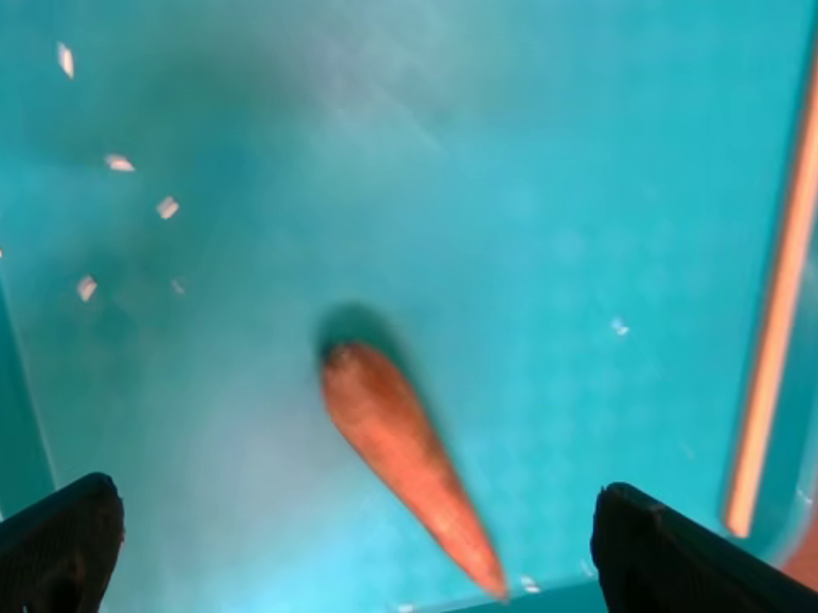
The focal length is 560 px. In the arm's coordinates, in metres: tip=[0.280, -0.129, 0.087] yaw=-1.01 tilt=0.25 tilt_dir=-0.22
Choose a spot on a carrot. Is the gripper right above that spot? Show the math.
Carrot: at (375, 409)
Going straight down, the gripper lands at: (307, 333)
Gap right in the image ≈ 0.020 m
Gap up in the image ≈ -0.021 m
Image right, in the arm's axes = (cos(yaw), sin(yaw)) = (cos(-1.01), sin(-1.01)) = (0.532, -0.847)
Image up, in the arm's axes = (-sin(yaw), cos(yaw)) = (0.847, 0.532)
Move = gap right * image right + gap up * image up = 0.020 * (0.532, -0.847) + (-0.021) * (0.847, 0.532) = (-0.007, -0.028) m
New position = tip + move = (0.280, -0.129) + (-0.007, -0.028) = (0.273, -0.157) m
Distance to move = sqrt((-0.007)^2 + (-0.028)^2) = 0.029 m
Lined up (within 0.02 m)? 0.029 >= 0.02, so no
